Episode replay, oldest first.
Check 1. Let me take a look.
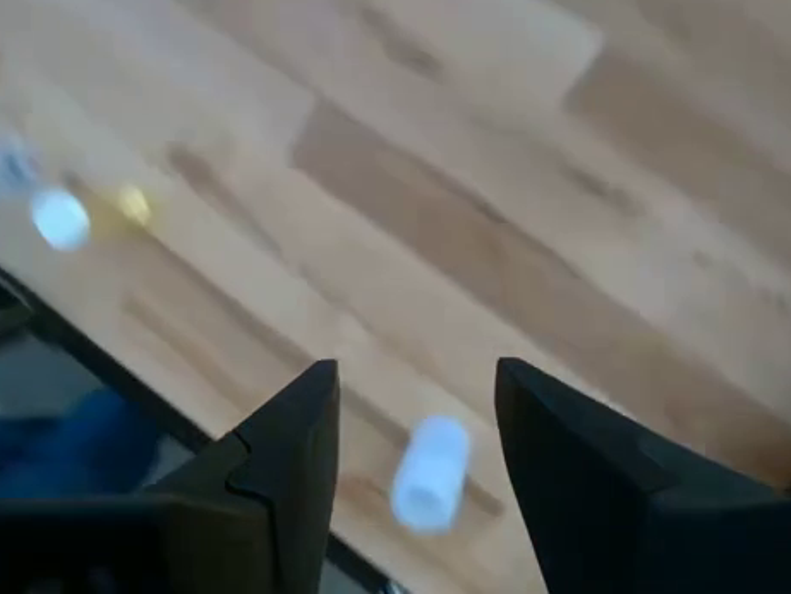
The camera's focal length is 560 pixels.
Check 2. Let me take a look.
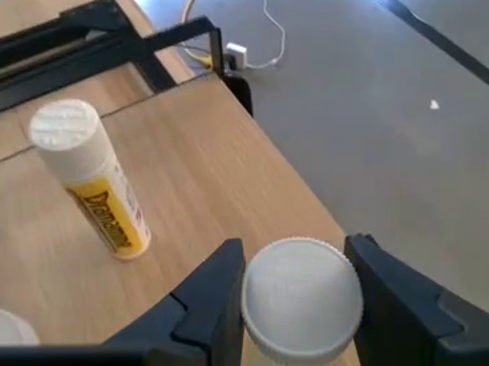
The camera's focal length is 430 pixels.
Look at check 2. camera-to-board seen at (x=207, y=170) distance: 19 centimeters.
